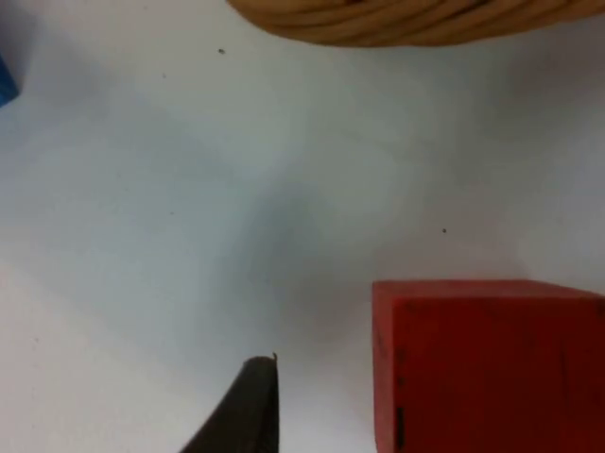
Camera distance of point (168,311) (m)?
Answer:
Around 0.174 m.
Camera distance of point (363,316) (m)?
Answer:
Around 0.173 m.
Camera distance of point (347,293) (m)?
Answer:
Around 0.173 m.
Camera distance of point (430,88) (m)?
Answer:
Around 0.173 m.
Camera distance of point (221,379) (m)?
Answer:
Around 0.173 m.
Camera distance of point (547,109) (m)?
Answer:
Around 0.172 m.
